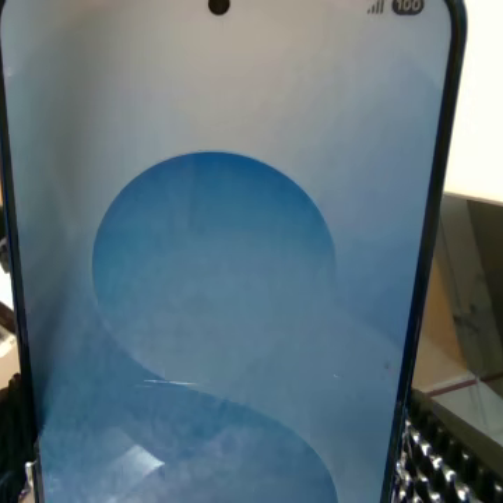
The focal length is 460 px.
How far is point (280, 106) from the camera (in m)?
0.07
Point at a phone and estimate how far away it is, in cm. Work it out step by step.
Position in the image: (227, 127)
Opposite edges: (10, 251), (431, 251)
Apparent size = 431 - 10 = 421 px
True size ≈ 7.4 cm
Depth = focal length * true size / apparent size = 460 * 7.4 / 421 = 8.1 cm
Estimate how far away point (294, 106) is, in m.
0.07
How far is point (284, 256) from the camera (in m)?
0.08
